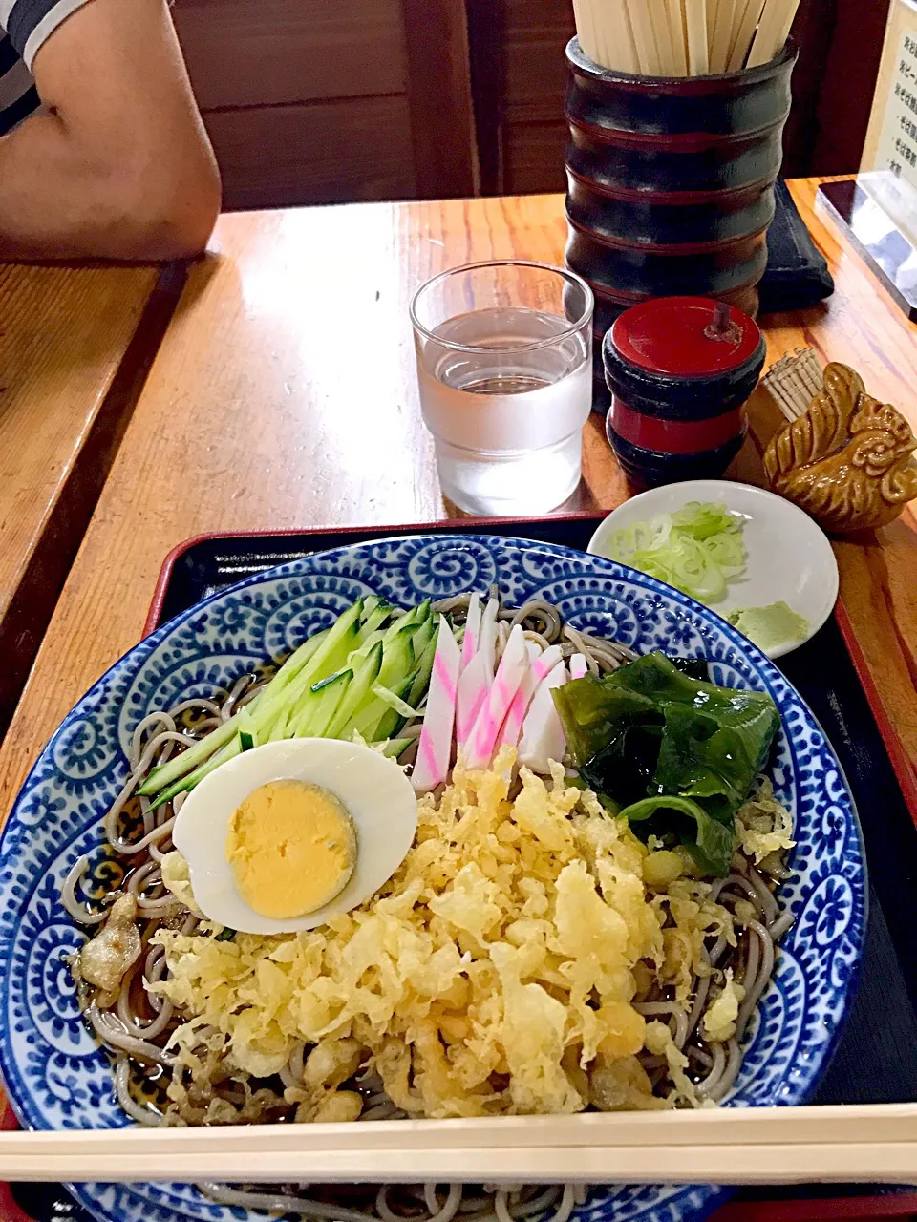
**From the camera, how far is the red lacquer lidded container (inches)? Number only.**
16

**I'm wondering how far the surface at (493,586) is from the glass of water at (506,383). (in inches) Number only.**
3

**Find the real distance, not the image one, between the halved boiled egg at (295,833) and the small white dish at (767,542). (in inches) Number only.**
7

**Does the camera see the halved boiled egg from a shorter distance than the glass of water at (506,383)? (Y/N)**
Y

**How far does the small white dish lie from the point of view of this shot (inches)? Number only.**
16

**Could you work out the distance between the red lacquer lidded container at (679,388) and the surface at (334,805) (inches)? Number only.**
7

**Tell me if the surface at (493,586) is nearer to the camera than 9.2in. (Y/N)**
N

